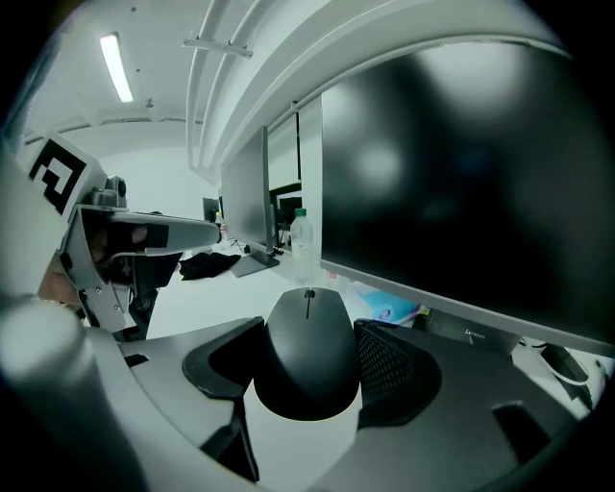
| depth order the mouse located at (308, 356) vs the point at (233, 213) - farther | the point at (233, 213) |
| the point at (246, 192) depth | 16.0 inches |
| farther item, the point at (337, 340) vs the point at (281, 167) | the point at (281, 167) |
| the point at (220, 137)/the point at (321, 294) closer to camera | the point at (321, 294) |
| range to the point at (335, 341) | 2.9 inches |
| distance from the mouse located at (308, 356) to the point at (246, 192) | 17.6 inches |
